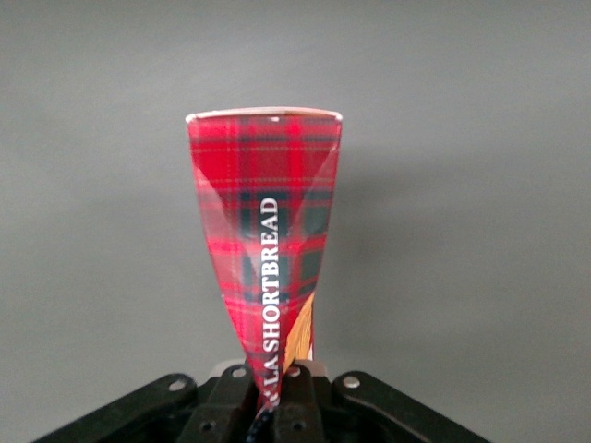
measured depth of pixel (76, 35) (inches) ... 13.1
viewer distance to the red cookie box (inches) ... 3.7
